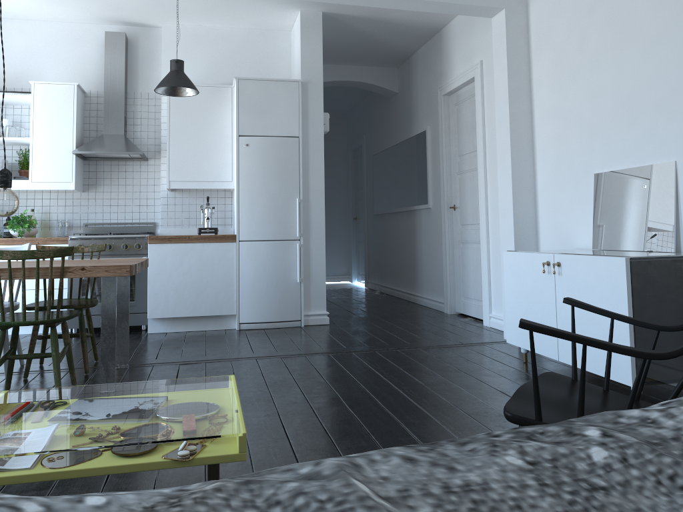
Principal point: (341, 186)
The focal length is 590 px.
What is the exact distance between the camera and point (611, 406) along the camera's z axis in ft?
5.59

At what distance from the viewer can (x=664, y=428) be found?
22 centimetres

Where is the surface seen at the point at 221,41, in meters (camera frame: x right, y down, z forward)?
(-1.29, -1.55, 6.29)

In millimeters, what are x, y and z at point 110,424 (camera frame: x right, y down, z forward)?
(-2534, 2614, 6440)

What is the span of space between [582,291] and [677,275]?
611cm

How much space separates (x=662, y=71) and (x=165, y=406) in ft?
18.1

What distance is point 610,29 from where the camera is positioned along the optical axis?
12.4ft

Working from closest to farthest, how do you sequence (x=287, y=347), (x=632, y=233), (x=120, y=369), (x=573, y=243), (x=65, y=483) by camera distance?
(x=65, y=483) < (x=632, y=233) < (x=120, y=369) < (x=573, y=243) < (x=287, y=347)

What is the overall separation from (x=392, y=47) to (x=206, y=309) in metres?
3.78

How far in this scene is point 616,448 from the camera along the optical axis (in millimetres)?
200

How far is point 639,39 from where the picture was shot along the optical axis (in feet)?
11.6

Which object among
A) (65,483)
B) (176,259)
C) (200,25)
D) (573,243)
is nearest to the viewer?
(65,483)

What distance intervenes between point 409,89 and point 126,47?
342 cm

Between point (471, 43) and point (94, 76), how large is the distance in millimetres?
3871

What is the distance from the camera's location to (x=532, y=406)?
162cm

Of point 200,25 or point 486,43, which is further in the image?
point 200,25

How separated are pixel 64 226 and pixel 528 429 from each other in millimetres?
6381

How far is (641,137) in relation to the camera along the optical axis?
351 cm

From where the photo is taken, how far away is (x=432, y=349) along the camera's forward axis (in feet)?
14.4

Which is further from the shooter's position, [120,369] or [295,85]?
[295,85]

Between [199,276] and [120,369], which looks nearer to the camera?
[120,369]

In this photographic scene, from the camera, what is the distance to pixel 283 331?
17.3ft

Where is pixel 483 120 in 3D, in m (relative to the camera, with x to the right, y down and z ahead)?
(1.33, -0.61, 5.48)
